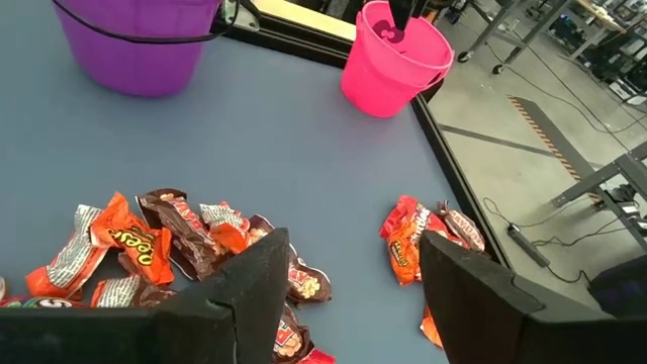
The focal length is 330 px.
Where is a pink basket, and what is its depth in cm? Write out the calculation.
Pixel: (400, 61)
Endpoints: (353, 46), (433, 83)
Span in pixels = √((433 − 353)² + (83 − 46)²) = 88 px
True span ≈ 12.2 cm
Depth = focal length × true span ÷ span in pixels = 330 × 12.2 ÷ 88 = 45.7 cm
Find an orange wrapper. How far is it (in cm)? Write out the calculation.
Pixel: (117, 229)
Endpoints: (100, 214), (170, 266)
Span in pixels = √((170 − 100)² + (266 − 214)²) = 87 px
True span ≈ 6.0 cm
Depth = focal length × true span ÷ span in pixels = 330 × 6.0 ÷ 87 = 22.8 cm
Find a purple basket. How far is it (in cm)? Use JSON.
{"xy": [135, 38], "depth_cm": 27.0}
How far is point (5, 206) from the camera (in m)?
0.23
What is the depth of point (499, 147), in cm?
256.6
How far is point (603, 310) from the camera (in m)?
1.86
